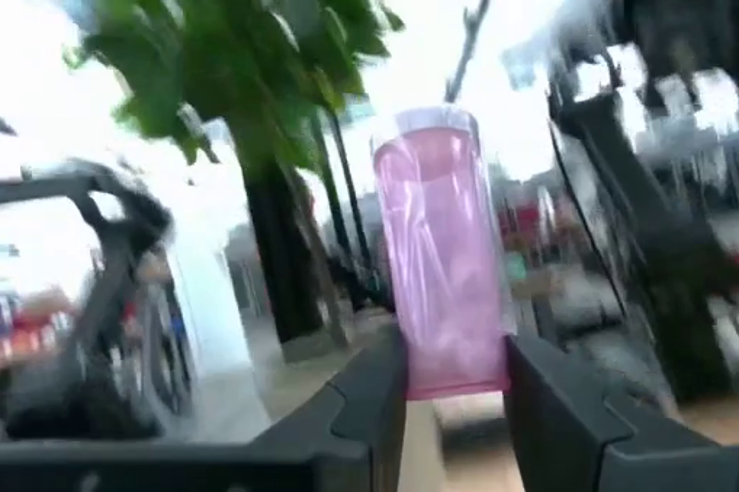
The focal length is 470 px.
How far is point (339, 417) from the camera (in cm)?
6.3
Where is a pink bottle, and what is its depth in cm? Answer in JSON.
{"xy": [439, 225], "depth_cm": 11.0}
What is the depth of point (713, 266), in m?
0.425
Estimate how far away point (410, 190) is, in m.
0.111
